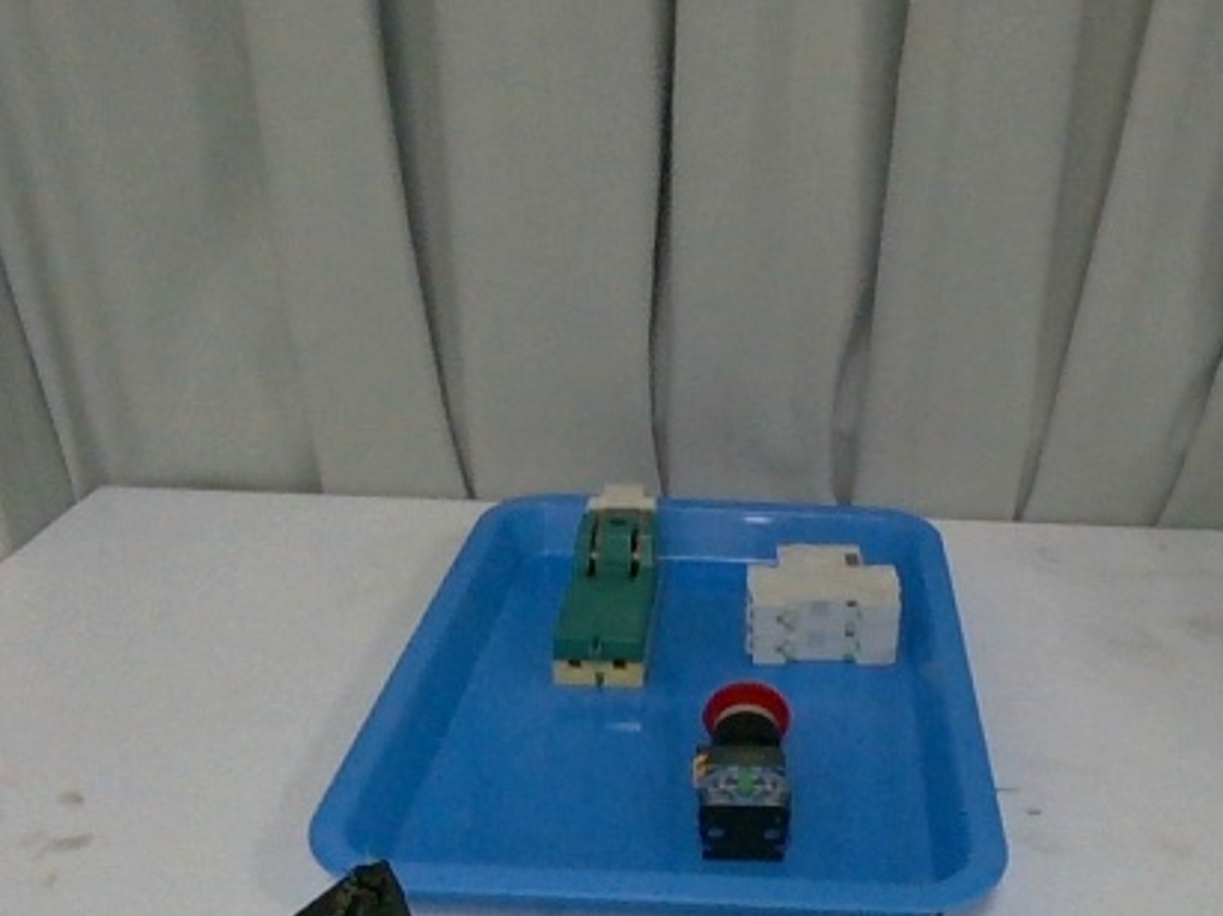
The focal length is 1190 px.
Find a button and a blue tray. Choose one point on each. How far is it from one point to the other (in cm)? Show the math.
Button: at (748, 774), depth ≈ 47.6 cm
Blue tray: at (450, 795), depth ≈ 51.0 cm
Difference in the image plane ≈ 12.9 cm
Depth difference = 51.0 - 47.6 = 3.4 cm
Total distance = √(difference in the image plane² + depth difference²) = √(12.9² + 3.4²) = 13.3 cm
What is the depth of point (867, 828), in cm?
50.0
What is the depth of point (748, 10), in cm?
58.6
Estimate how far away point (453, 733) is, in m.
0.549
